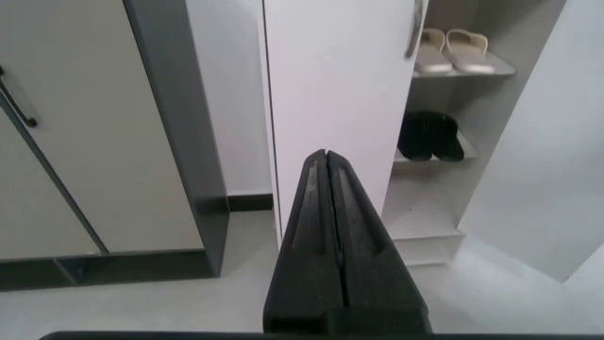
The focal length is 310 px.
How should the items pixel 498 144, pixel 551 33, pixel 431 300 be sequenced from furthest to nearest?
1. pixel 431 300
2. pixel 498 144
3. pixel 551 33

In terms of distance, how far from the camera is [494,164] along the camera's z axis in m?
0.662

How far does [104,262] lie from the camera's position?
0.877 meters

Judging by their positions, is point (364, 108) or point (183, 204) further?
point (183, 204)

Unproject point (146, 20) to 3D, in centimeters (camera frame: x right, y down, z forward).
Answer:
(-22.7, -22.7, 47.2)

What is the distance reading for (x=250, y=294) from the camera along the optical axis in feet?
2.819

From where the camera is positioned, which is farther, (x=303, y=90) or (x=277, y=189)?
(x=277, y=189)

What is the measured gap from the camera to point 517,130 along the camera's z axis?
0.602 metres

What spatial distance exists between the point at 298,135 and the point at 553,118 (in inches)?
17.84

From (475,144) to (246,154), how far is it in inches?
23.47

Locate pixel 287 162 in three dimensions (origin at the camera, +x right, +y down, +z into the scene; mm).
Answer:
(-24, -21, 616)

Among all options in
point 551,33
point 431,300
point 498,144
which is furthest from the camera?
point 431,300

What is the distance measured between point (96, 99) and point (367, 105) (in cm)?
44.7

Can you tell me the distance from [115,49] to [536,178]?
2.569ft

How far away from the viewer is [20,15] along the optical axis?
0.435 metres

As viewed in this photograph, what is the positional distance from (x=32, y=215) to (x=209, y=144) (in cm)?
40.2

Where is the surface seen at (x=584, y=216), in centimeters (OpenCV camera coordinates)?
(55.0, 8.3, 61.2)

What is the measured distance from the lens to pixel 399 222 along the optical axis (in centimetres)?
85.0

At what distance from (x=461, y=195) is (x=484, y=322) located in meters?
0.326

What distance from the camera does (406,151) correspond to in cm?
72.8

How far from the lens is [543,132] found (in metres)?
0.582

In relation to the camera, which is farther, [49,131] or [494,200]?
[494,200]

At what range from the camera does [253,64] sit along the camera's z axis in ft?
2.502
